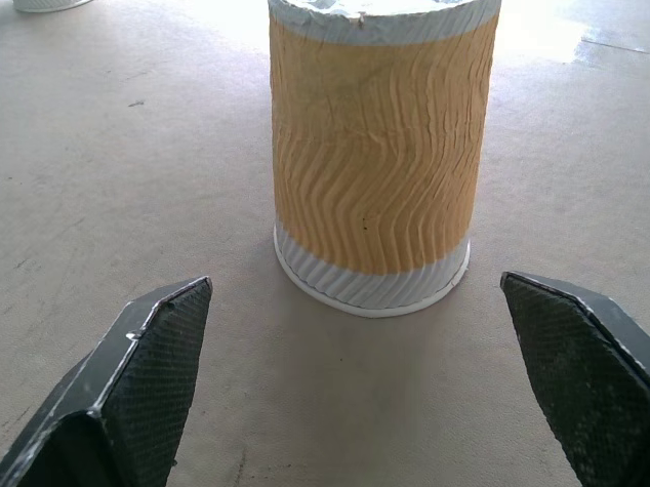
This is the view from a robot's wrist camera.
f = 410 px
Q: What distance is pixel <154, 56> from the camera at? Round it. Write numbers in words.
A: twenty-six centimetres
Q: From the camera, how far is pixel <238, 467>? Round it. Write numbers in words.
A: ten centimetres
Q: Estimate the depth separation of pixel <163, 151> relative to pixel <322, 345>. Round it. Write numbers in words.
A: seven centimetres
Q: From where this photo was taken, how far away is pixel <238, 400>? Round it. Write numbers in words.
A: eleven centimetres
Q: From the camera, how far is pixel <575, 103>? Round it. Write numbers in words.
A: twenty centimetres
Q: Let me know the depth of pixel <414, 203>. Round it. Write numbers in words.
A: eleven centimetres
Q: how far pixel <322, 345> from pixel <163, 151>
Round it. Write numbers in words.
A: thirteen centimetres
